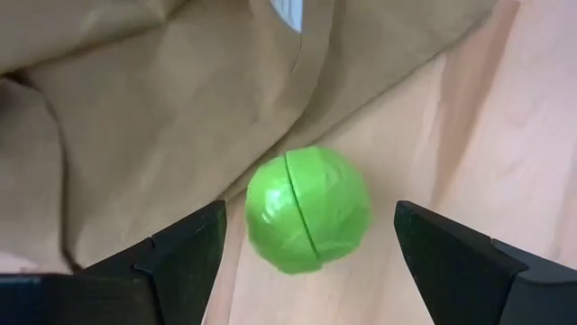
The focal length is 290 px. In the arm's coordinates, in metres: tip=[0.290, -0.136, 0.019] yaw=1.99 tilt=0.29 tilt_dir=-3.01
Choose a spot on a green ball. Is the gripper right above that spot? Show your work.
Green ball: pixel (307, 209)
Spot straight below the gripper: (317, 215)
Offset right in the image ≈ -0.005 m
Offset up in the image ≈ 0.004 m
Image right, in the arm's axes = (cos(yaw), sin(yaw)) = (cos(1.99), sin(1.99)) = (-0.407, 0.913)
Image up, in the arm's axes = (-sin(yaw), cos(yaw)) = (-0.913, -0.407)
Move = offset right × image right + offset up × image up = -0.005 × (-0.407, 0.913) + 0.004 × (-0.913, -0.407) = (-0.002, -0.006) m
New position = tip + move = (0.290, -0.136) + (-0.002, -0.006) = (0.288, -0.142) m
Length of the move = √((-0.002)² + (-0.006)²) = 0.006 m
Lined up (within 0.02 m)? 0.006 < 0.02, so yes
